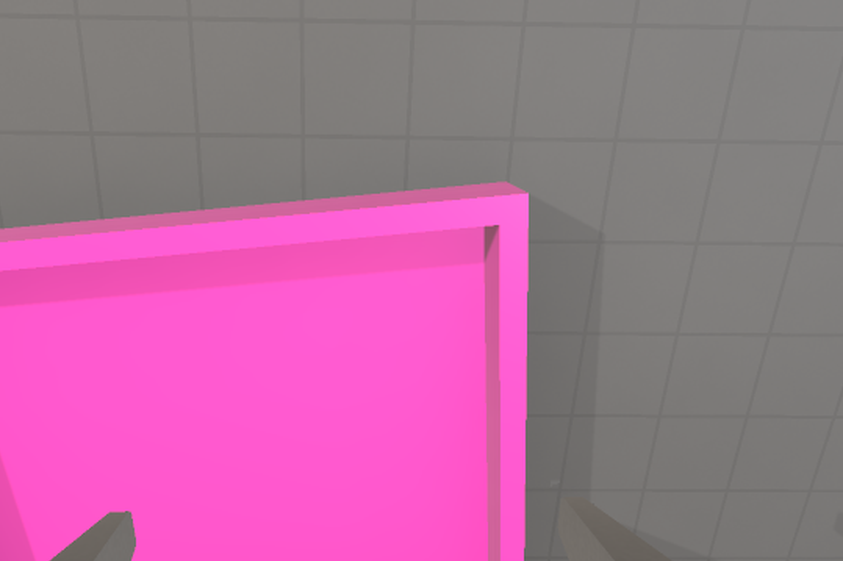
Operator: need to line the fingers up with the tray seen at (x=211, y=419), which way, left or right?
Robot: Hmm, left.
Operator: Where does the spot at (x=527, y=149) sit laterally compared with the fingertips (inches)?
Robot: Best guess: 1.7 inches right.
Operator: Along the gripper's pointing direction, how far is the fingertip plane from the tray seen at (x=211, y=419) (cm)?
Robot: The tray seen at (x=211, y=419) is 7.1 centimetres ahead.
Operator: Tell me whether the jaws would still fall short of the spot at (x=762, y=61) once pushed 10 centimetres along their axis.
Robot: No.
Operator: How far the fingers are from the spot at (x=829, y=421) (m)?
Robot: Approximately 0.154 metres.
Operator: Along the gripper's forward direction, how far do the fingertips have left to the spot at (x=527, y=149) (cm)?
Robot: Around 7.4 centimetres forward.
